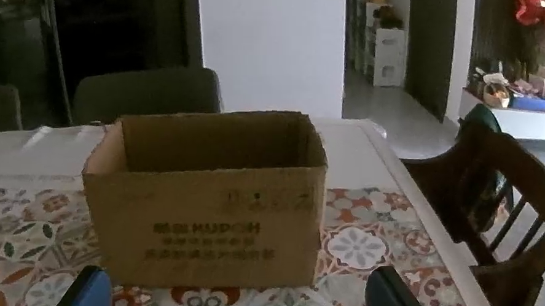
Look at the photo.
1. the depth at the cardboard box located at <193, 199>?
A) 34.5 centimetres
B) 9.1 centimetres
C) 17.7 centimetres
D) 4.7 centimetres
A
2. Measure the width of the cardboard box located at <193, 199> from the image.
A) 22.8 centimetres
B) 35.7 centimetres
A
